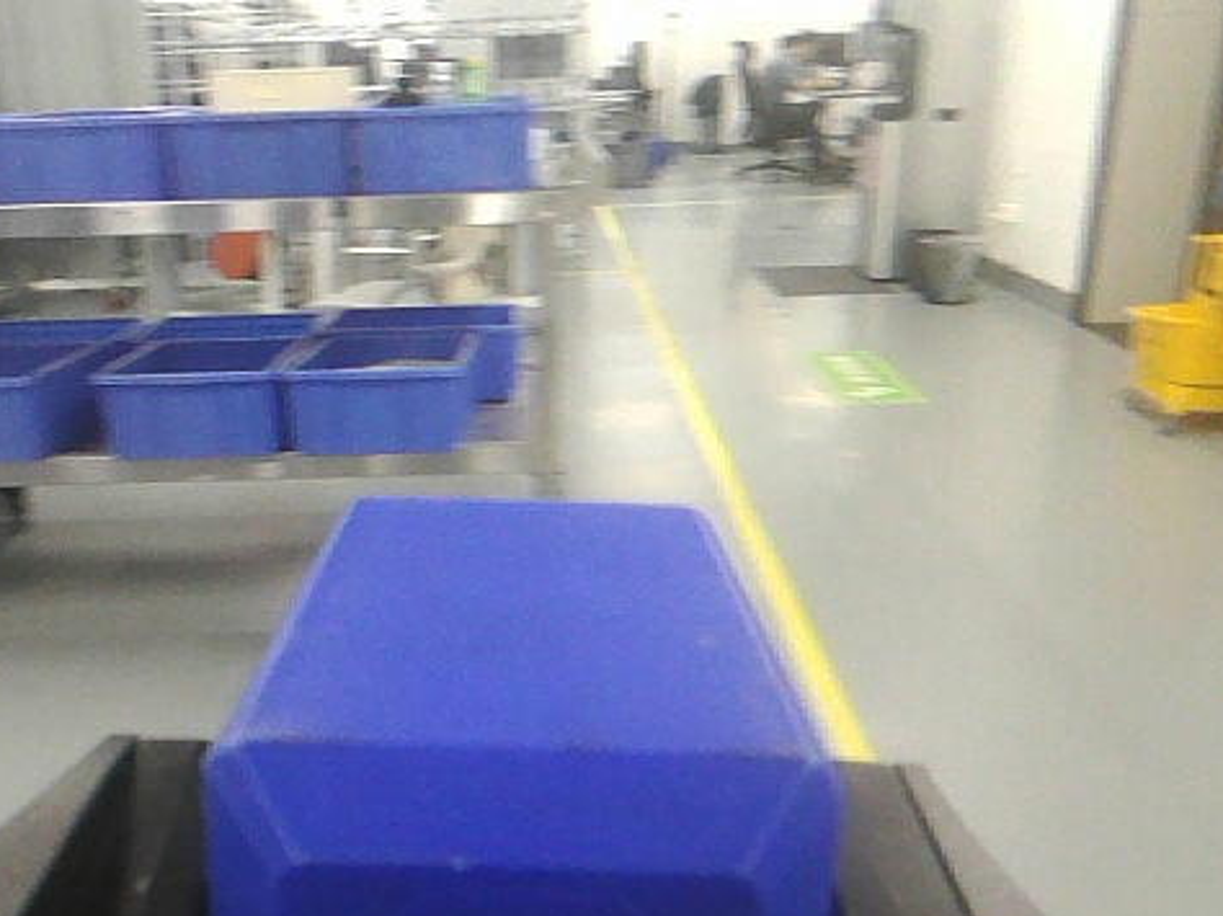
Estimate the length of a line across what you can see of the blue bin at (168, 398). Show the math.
Physical span ≈ 32.8 cm
Opposite edges: (101, 398), (279, 398)
Apparent span = 279 - 101 = 178 px
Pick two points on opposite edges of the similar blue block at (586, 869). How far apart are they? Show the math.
Physical span ≈ 4.2 cm
Opposite edges: (210, 869), (834, 869)
Apparent span = 834 - 210 = 624 px
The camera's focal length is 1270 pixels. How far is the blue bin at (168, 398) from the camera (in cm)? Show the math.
Distance = focal length · physical span / apparent span = 1270 · 32.8 / 178 = 234.0 cm
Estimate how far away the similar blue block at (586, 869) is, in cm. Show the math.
Distance = focal length · physical span / apparent span = 1270 · 4.2 / 624 = 8.5 cm
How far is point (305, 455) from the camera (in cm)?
239.5
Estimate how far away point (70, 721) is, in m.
2.220
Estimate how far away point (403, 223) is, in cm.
231.5
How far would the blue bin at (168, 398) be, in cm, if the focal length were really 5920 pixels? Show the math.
Distance = focal length · physical span / apparent span = 5920 · 32.8 / 178 = 1090.9 cm
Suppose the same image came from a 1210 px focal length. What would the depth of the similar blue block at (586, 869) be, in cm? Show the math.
Distance = focal length · physical span / apparent span = 1210 · 4.2 / 624 = 8.1 cm
